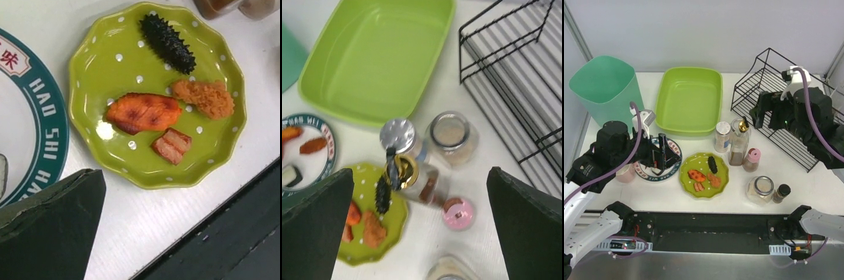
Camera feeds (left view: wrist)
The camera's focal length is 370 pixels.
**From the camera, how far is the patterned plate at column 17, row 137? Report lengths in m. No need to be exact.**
0.35 m

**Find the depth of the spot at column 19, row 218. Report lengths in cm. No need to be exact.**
10 cm

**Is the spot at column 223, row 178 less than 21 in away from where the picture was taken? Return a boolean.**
true

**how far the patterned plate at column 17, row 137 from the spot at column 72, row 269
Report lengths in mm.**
246 mm

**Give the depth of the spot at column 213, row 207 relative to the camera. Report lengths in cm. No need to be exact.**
41 cm

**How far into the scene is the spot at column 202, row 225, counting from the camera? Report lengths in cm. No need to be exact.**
42 cm

